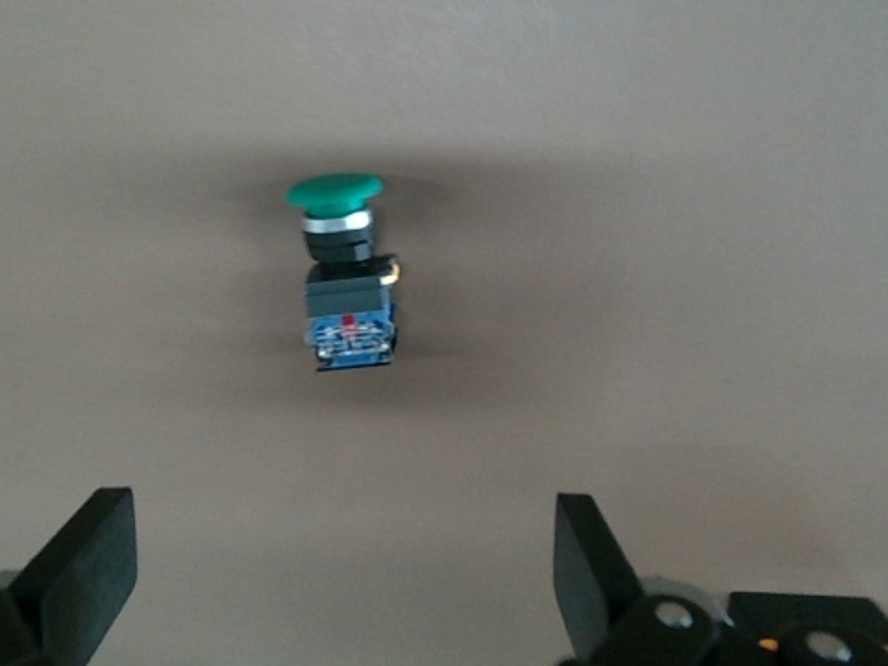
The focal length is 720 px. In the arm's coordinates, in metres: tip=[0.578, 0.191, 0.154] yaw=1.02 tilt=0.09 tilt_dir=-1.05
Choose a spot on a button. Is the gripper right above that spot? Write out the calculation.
Button: at (345, 276)
Going straight down, the gripper lands at: (383, 333)
Offset right in the image ≈ -0.015 m
Offset up in the image ≈ 0.024 m
Image right, in the arm's axes = (cos(yaw), sin(yaw)) = (cos(1.02), sin(1.02)) = (0.523, 0.852)
Image up, in the arm's axes = (-sin(yaw), cos(yaw)) = (-0.852, 0.523)
Move = offset right × image right + offset up × image up = -0.015 × (0.523, 0.852) + 0.024 × (-0.852, 0.523) = (-0.028, 0.000) m
New position = tip + move = (0.578, 0.191) + (-0.028, 0.000) = (0.550, 0.191) m
Distance to move = √((-0.028)² + 0.000²) = 0.028 m
Lined up (within 0.02 m)? 0.028 ≥ 0.02, so no
